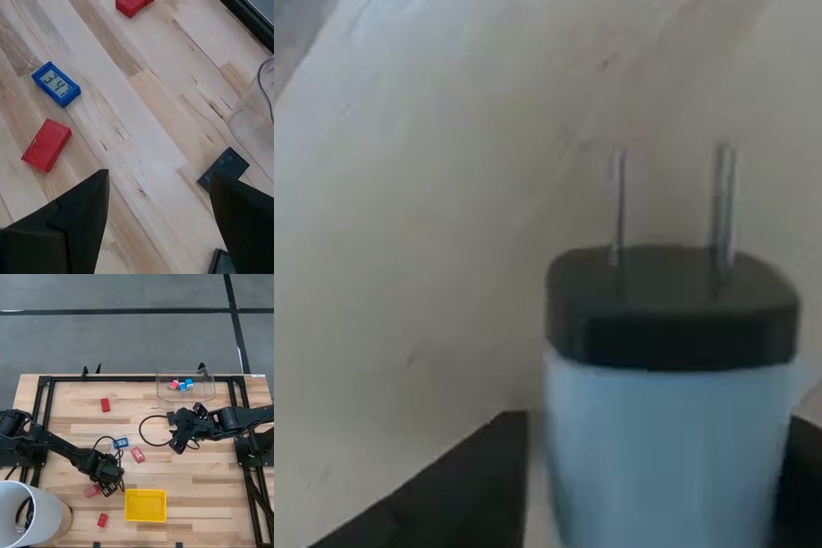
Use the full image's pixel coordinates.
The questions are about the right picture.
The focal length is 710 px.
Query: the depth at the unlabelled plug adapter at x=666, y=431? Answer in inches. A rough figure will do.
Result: 3 inches
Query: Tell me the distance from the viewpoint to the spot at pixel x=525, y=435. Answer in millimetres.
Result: 96 millimetres
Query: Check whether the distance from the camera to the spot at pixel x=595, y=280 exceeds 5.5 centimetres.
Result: Yes
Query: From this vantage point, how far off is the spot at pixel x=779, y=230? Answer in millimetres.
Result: 104 millimetres
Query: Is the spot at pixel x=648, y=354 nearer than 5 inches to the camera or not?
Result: Yes
